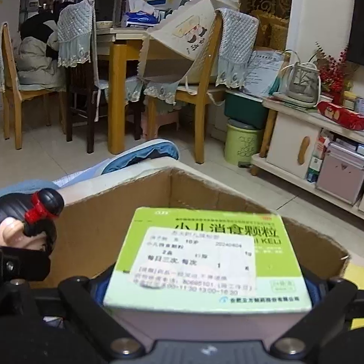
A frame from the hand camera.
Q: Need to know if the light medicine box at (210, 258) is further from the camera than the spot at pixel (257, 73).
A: No
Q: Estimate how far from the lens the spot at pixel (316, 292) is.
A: 8.7 cm
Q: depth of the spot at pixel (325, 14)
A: 108.9 cm
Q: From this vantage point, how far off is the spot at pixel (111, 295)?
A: 9.4 cm
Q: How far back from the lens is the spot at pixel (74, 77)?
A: 139.4 cm
